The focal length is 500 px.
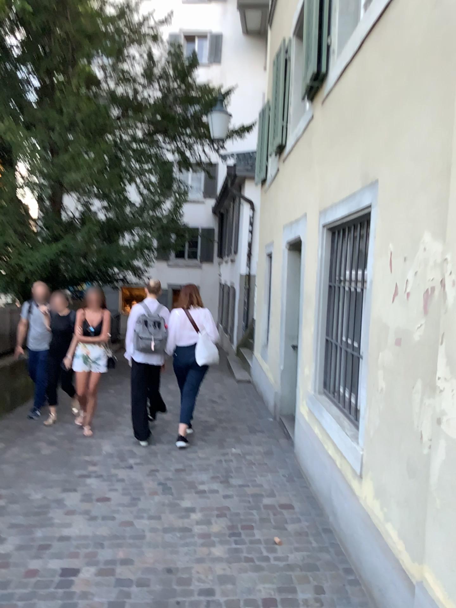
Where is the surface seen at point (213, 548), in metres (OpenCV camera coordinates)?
(-0.08, 1.45, 2.91)

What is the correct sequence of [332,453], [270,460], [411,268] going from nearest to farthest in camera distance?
[411,268] → [332,453] → [270,460]

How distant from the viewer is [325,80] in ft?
12.3

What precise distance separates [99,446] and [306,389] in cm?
205

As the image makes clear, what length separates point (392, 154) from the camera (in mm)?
2477

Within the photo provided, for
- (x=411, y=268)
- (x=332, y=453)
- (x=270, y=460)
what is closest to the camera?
(x=411, y=268)

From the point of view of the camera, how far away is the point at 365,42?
2.95 meters

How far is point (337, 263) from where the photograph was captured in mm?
3766

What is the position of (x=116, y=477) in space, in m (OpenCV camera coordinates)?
(-0.88, 1.43, 4.00)

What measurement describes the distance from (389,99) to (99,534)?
295cm

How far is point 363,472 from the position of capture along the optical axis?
2.72 metres

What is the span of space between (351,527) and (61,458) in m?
2.72

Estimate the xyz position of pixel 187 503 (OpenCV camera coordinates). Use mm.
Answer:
(-276, 1440, 3514)

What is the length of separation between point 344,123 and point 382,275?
132 centimetres

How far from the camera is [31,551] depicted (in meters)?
2.86

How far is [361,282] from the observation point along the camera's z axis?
3.21 meters

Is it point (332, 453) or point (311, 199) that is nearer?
point (332, 453)

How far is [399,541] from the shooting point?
214 cm

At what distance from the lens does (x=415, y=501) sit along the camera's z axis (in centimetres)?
199

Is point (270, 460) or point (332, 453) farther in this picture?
point (270, 460)

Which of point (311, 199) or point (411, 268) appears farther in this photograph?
point (311, 199)

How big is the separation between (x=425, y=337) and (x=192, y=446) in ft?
10.7

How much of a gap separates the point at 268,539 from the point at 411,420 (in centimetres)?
140
